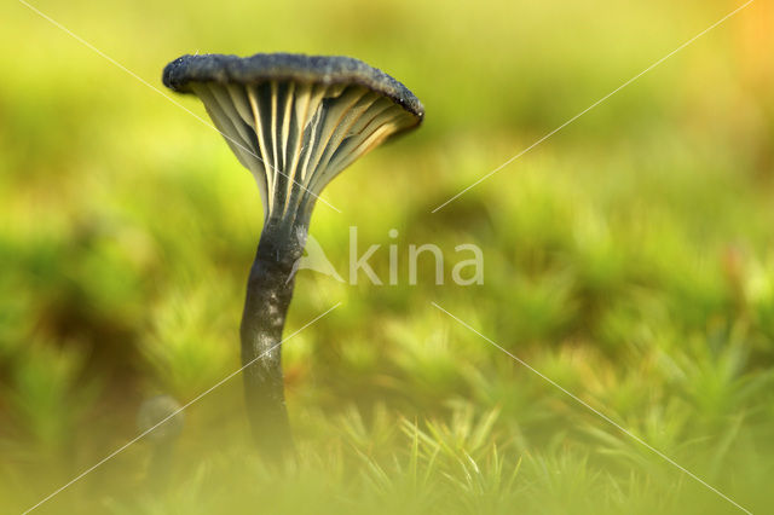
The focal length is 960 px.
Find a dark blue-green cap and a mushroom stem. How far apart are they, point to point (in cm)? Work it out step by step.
Dark blue-green cap: pixel (287, 73), depth ~ 6.7 cm
Mushroom stem: pixel (269, 335), depth ~ 7.7 cm
Difference in the image plane ~ 1.9 cm
Depth difference = 7.7 - 6.7 = 1.0 cm
Total distance = sqrt(difference in the image plane**2 + depth difference**2) = sqrt(1.9**2 + 1.0**2) = 2.1 cm
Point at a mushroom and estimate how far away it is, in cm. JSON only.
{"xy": [290, 177], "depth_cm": 7.6}
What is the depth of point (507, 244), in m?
0.101
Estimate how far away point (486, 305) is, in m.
0.095
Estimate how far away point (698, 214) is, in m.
0.108
